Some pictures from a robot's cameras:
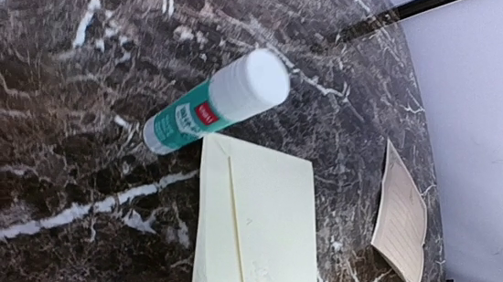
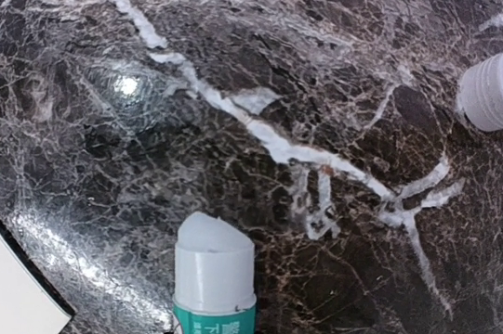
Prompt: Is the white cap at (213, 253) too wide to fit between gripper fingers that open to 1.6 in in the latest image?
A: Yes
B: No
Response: B

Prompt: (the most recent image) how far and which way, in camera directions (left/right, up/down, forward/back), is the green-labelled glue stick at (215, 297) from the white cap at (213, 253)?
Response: right by 0.0 in / down by 0.4 in / back by 0.0 in

